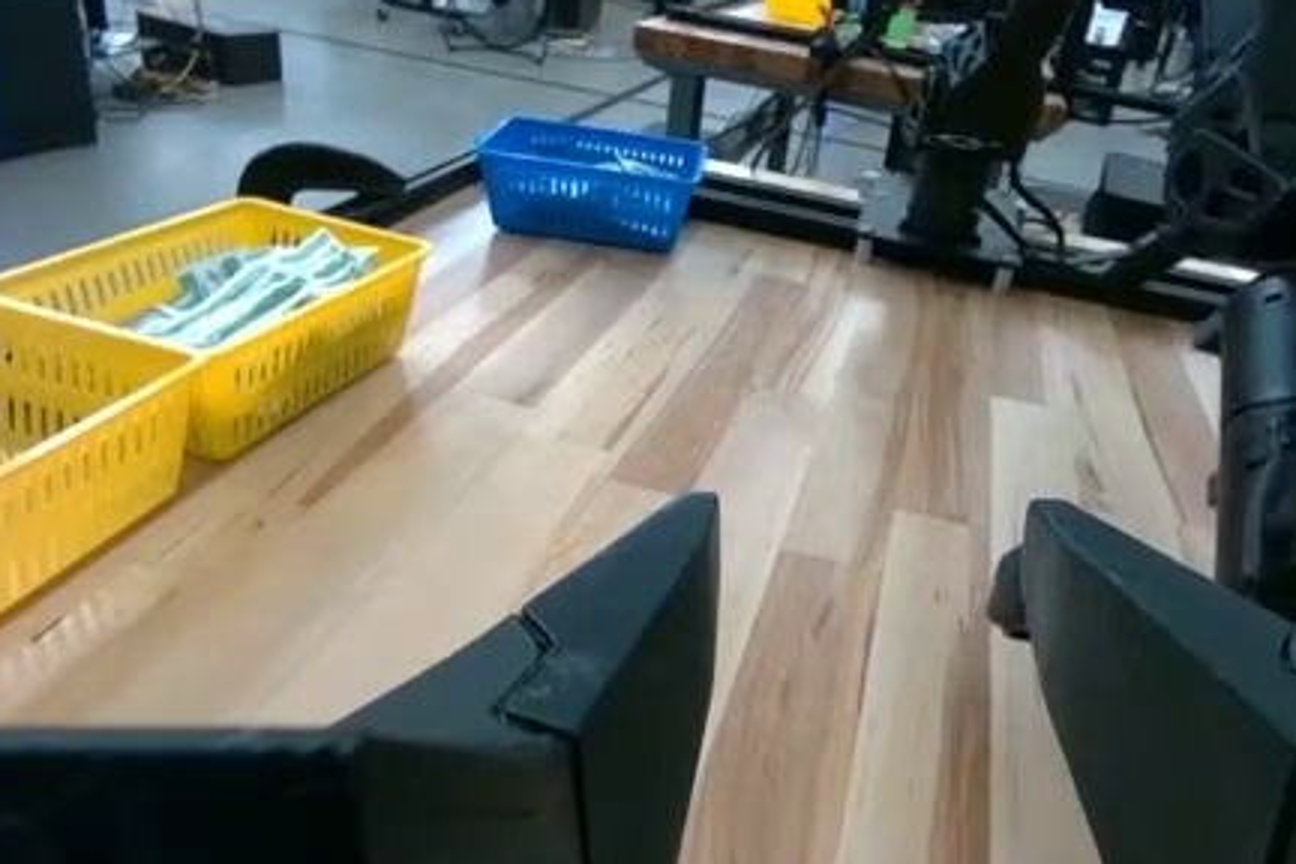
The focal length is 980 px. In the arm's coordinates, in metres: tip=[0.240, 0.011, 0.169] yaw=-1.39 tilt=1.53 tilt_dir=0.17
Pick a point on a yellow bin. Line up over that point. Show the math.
Yellow bin: at (1, 409)
Spot straight below the gripper: below the image
Gap right in the image ≈ -0.294 m
Gap up in the image ≈ 0.243 m
Image right, in the arm's axes = (cos(yaw), sin(yaw)) = (cos(-1.39), sin(-1.39)) = (0.180, -0.984)
Image up, in the arm's axes = (-sin(yaw), cos(yaw)) = (0.984, 0.180)
Move = gap right * image right + gap up * image up = -0.294 * (0.180, -0.984) + 0.243 * (0.984, 0.180) = (0.186, 0.333) m
New position = tip + move = (0.240, 0.011) + (0.186, 0.333) = (0.426, 0.344) m
Distance to move = sqrt(0.186^2 + 0.333^2) = 0.381 m
Lined up already (within 0.02 m)? 0.381 >= 0.02, so no
